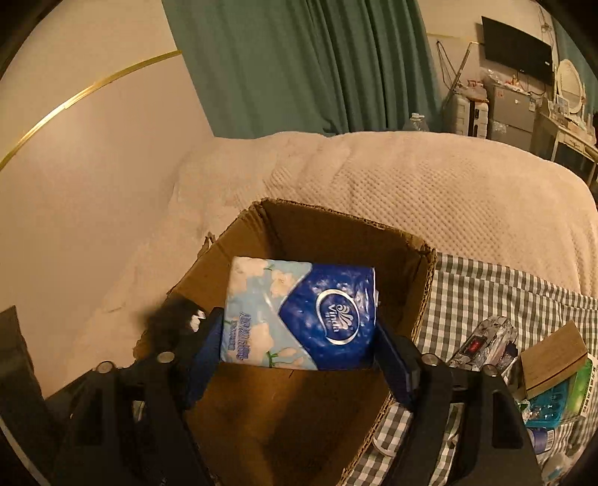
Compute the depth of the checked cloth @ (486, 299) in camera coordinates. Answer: about 256 mm
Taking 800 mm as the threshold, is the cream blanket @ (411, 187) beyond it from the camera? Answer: no
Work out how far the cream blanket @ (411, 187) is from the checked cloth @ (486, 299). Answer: about 235 mm
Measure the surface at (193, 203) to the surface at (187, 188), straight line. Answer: about 90 mm
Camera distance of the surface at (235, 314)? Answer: about 99 mm
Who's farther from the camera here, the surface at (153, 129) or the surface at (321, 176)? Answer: the surface at (153, 129)
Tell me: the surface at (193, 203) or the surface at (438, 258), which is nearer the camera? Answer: the surface at (438, 258)
